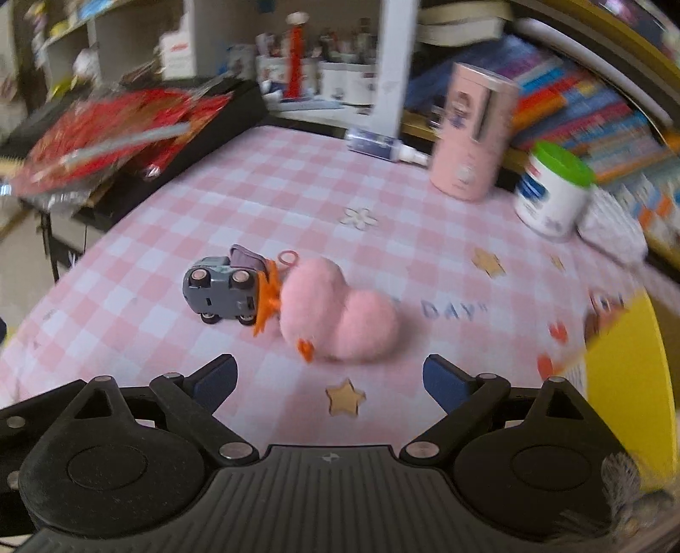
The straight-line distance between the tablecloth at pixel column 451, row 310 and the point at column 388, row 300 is 9.1 centimetres.
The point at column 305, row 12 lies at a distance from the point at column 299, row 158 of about 49.1 centimetres.
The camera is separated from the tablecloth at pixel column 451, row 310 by 25.7 centimetres.
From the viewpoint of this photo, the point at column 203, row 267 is 21.3 centimetres away.
